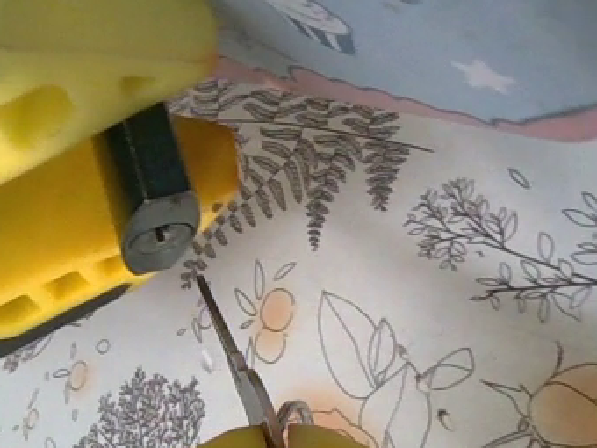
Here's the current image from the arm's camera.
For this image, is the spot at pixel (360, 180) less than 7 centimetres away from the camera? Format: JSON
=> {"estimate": false}
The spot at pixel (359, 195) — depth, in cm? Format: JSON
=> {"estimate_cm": 16}
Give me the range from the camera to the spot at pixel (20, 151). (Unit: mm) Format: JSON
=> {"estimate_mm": 94}
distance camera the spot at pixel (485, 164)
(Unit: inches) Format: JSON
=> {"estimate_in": 5}
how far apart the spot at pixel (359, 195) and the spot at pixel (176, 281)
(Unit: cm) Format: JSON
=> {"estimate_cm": 6}
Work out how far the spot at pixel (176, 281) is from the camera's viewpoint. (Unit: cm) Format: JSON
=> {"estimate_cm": 19}
